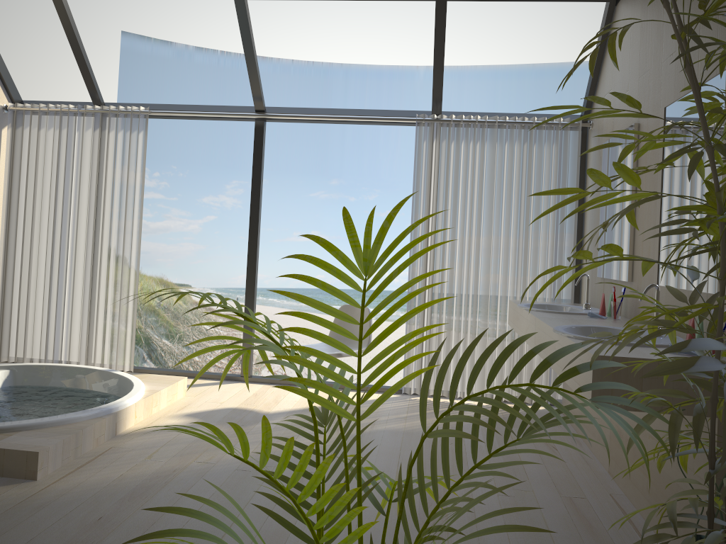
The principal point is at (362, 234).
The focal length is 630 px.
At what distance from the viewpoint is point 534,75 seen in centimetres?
1446

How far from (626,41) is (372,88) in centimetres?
1178

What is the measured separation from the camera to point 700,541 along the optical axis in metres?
1.03

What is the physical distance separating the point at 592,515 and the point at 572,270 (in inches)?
83.0

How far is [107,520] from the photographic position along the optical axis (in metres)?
2.39

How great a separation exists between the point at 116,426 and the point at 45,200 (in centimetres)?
237

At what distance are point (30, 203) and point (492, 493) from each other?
5098mm

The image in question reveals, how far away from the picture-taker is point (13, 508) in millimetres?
2455

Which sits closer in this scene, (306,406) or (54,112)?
(306,406)

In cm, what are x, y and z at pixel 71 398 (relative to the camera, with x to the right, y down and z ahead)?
(-188, 106, 405)

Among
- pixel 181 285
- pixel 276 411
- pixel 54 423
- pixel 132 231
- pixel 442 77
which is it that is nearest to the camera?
pixel 54 423

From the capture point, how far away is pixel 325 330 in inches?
595

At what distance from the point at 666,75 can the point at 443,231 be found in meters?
1.98

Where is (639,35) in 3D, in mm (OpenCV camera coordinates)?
(1541, -1106, 3493)

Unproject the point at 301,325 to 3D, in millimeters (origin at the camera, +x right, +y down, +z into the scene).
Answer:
(-1472, 2189, 15068)

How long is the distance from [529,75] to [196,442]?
1301cm

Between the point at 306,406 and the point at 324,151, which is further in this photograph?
the point at 324,151

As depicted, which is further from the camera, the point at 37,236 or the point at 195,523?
the point at 37,236

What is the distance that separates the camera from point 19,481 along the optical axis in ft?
8.93

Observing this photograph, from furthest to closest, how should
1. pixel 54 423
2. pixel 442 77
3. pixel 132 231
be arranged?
pixel 132 231 > pixel 442 77 > pixel 54 423

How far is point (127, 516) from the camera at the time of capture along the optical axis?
2433mm

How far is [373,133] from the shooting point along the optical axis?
15186 millimetres

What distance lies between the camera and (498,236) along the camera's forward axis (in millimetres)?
4564
